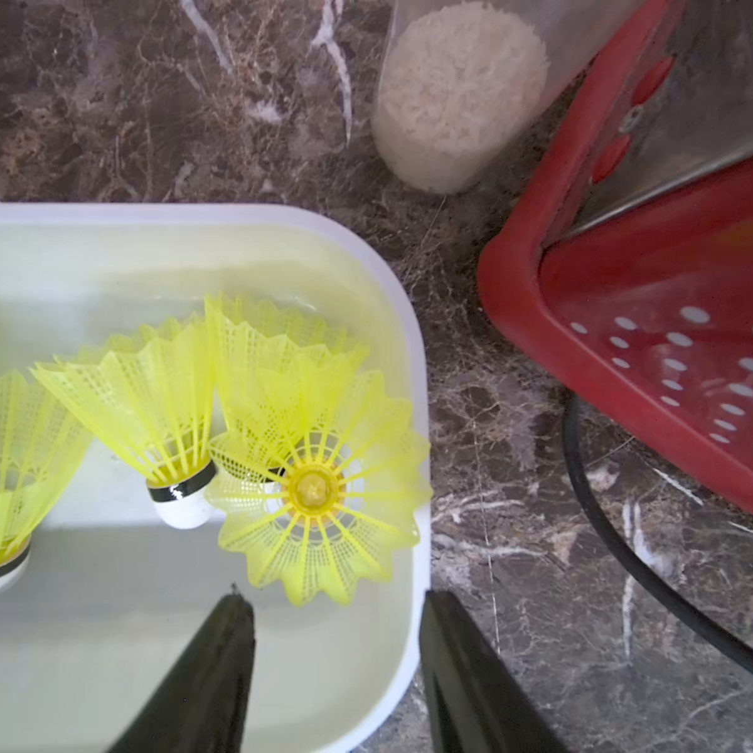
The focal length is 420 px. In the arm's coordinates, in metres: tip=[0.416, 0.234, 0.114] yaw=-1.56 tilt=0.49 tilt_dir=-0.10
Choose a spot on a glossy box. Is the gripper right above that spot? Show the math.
Glossy box: at (61, 218)
Where the gripper would land: (329, 522)
Offset right in the image ~ -0.080 m
Offset up in the image ~ 0.094 m
Image right, in the arm's axes = (cos(yaw), sin(yaw)) = (cos(-1.56), sin(-1.56)) = (0.011, -1.000)
Image up, in the arm's axes = (-sin(yaw), cos(yaw)) = (1.000, 0.011)
Move = offset right * image right + offset up * image up = -0.080 * (0.011, -1.000) + 0.094 * (1.000, 0.011) = (0.093, 0.081) m
Target = tip + move = (0.416, 0.234) + (0.093, 0.081) = (0.509, 0.315) m
Distance to move = sqrt(0.093**2 + 0.081**2) = 0.123 m
Lined up (within 0.02 m)? 0.123 >= 0.02, so no
